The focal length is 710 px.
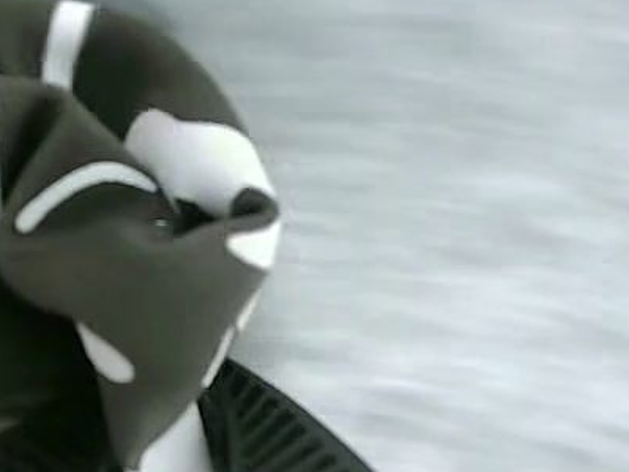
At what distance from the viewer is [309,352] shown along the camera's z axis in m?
0.129

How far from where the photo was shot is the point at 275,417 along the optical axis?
0.106m

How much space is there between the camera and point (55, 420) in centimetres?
10.1

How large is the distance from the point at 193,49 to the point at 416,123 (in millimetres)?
39

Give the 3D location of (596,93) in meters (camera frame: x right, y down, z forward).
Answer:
(0.046, -0.023, 0.124)

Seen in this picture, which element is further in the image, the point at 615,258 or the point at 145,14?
the point at 615,258

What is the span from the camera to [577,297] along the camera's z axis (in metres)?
0.133

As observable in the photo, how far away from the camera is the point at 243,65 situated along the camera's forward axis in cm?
11.5

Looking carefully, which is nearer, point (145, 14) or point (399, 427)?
point (145, 14)

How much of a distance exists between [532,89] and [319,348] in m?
0.056

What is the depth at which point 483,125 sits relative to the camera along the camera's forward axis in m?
0.122

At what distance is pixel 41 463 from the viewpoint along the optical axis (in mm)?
93

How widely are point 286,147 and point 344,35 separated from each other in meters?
0.020

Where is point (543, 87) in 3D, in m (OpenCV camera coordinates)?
(0.037, -0.024, 0.122)

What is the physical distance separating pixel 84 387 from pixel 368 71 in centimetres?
6.8

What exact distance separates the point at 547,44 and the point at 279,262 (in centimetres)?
5.6

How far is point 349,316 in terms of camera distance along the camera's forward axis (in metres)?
0.128

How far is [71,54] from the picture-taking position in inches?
4.00

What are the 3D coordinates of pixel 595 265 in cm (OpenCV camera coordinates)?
(4.9, 0.5, 13.1)

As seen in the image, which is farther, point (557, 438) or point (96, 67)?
point (557, 438)

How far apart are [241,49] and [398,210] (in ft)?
0.124
